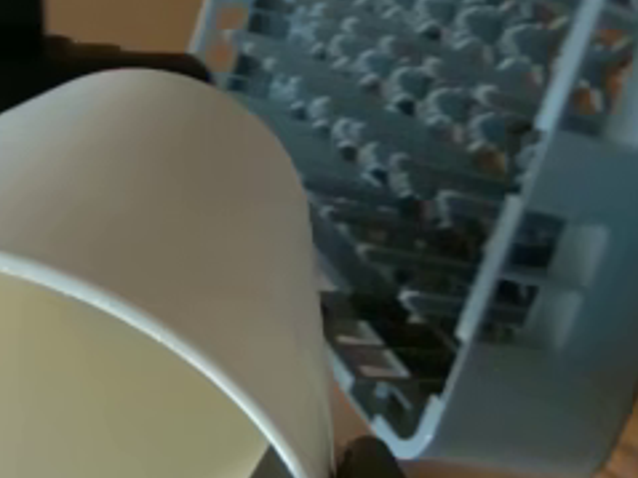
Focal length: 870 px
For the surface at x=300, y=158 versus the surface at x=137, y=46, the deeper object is the surface at x=137, y=46.
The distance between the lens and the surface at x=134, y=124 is 11.3 centimeters.
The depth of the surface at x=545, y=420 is 40.0 centimeters.
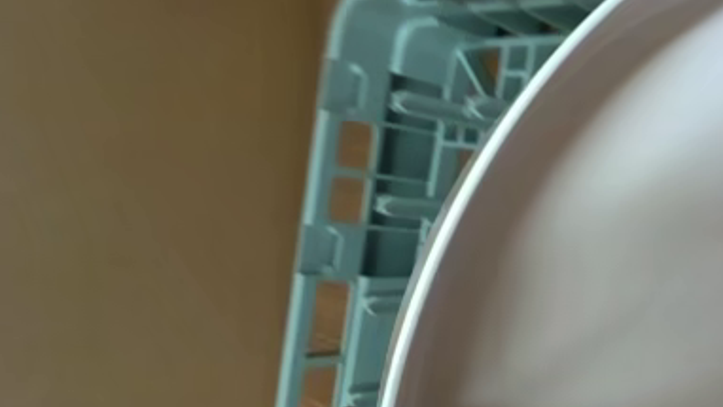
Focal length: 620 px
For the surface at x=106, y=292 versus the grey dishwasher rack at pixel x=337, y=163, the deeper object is the surface at x=106, y=292.
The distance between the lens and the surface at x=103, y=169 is 46.1 centimeters.
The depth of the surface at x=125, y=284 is 47.0 centimeters.
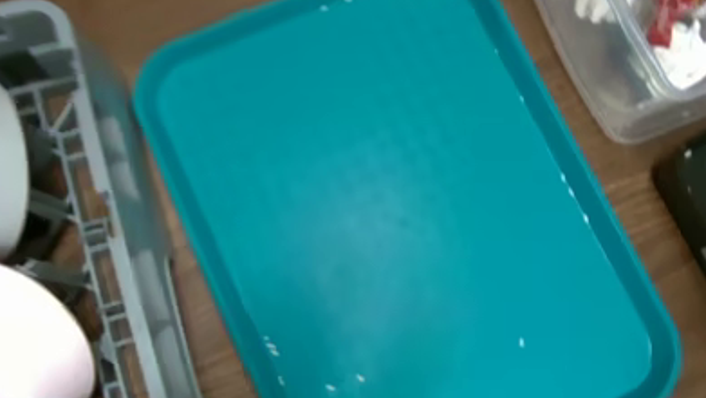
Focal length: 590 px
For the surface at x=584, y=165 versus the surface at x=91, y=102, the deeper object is the surface at x=584, y=165.
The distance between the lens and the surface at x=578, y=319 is 44.8 centimeters.
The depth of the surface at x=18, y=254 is 41.5 centimeters.
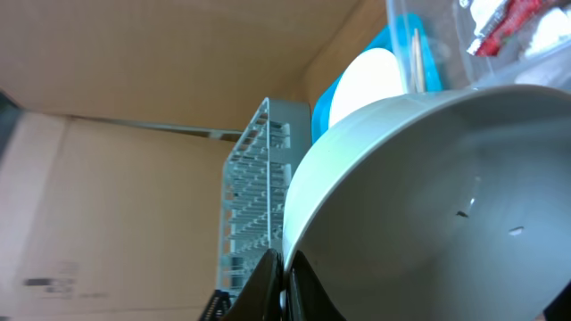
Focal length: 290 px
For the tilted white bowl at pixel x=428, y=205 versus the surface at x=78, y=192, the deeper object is the surface at x=78, y=192.
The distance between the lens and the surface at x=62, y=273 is 90.6 centimeters.
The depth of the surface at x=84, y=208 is 98.4 centimeters.
